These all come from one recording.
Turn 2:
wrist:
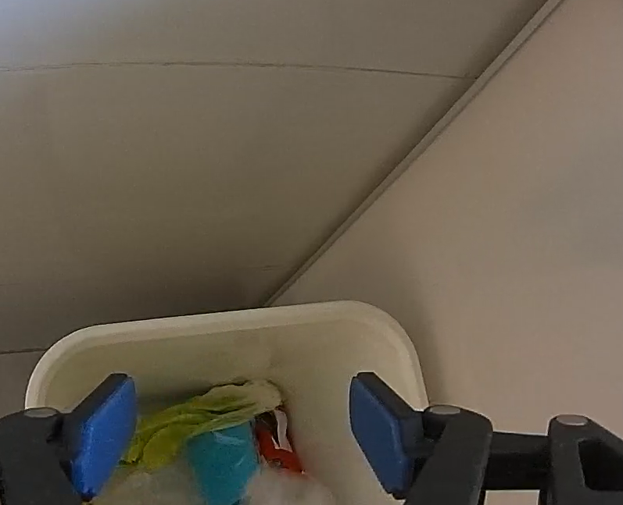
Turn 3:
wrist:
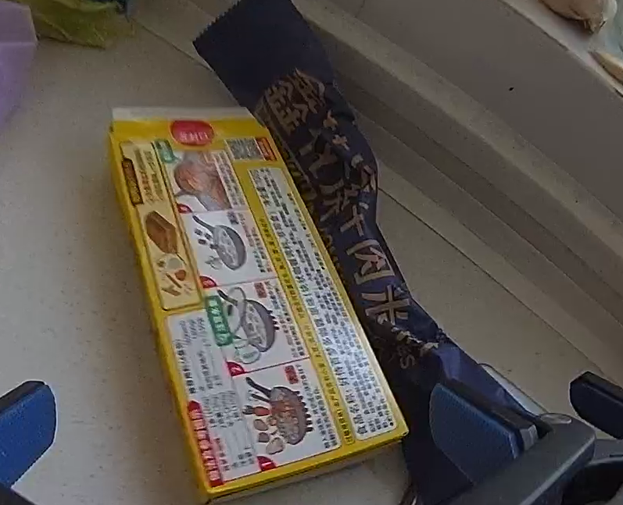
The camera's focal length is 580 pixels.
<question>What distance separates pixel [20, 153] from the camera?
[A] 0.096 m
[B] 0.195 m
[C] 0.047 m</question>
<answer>B</answer>
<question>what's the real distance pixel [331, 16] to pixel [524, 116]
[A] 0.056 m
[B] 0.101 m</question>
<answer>B</answer>
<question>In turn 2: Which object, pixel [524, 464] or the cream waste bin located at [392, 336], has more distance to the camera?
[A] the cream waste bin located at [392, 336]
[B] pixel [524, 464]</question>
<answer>A</answer>
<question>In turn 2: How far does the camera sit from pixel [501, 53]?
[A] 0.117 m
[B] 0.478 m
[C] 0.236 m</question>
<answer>C</answer>
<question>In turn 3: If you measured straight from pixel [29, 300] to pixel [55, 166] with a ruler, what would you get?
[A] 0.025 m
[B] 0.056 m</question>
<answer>B</answer>
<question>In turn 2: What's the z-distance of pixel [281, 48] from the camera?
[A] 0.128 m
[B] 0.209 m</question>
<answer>B</answer>
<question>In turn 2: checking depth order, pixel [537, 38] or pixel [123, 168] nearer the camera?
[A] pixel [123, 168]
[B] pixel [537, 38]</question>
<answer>B</answer>
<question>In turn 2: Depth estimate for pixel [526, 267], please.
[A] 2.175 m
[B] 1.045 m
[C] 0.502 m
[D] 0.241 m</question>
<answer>D</answer>
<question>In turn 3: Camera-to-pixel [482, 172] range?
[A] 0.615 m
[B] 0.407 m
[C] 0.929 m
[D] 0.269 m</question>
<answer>D</answer>
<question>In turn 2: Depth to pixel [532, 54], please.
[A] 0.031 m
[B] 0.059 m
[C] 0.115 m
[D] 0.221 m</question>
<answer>D</answer>
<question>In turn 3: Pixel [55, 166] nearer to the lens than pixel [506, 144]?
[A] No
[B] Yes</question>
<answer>B</answer>
